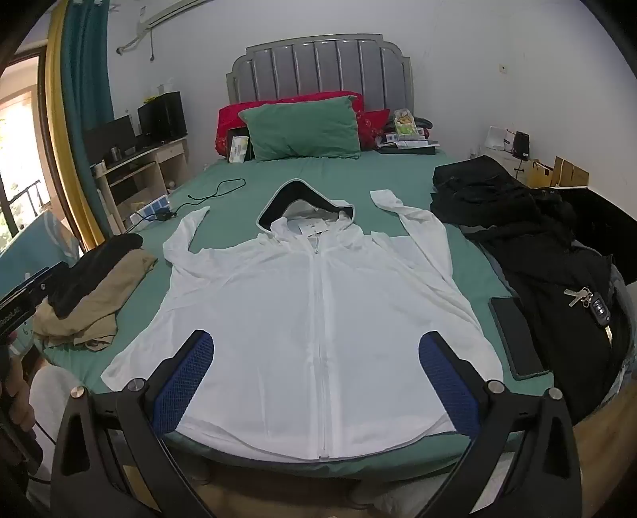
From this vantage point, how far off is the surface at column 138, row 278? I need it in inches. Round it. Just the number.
19
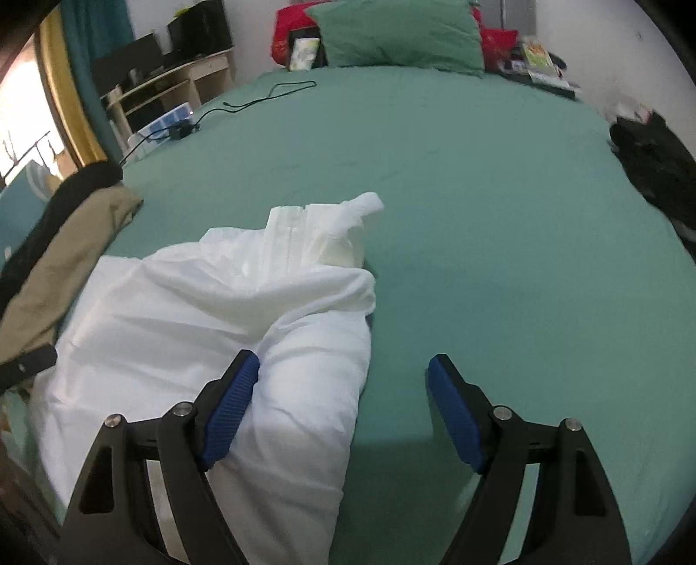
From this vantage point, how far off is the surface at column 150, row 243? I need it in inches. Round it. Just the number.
9
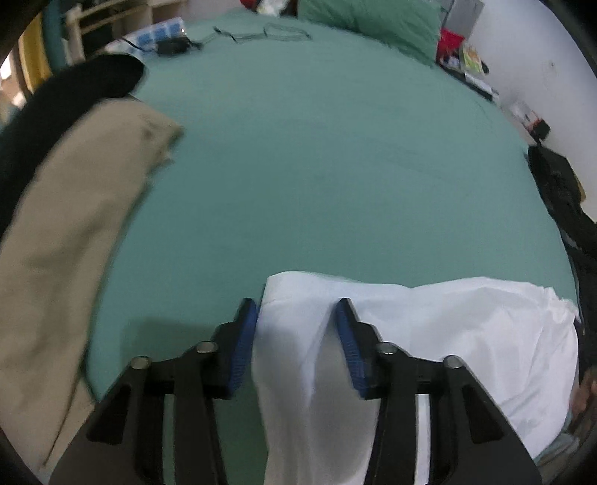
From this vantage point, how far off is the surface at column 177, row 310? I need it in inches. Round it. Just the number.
4
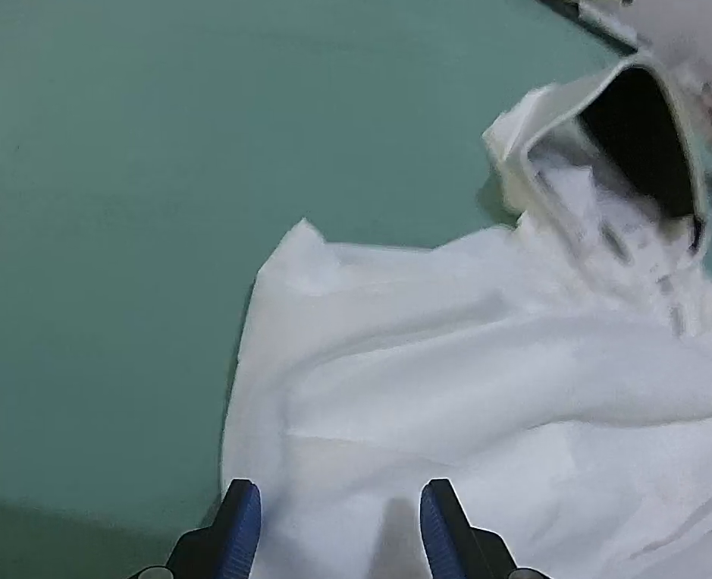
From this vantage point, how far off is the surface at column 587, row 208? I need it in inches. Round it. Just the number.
10
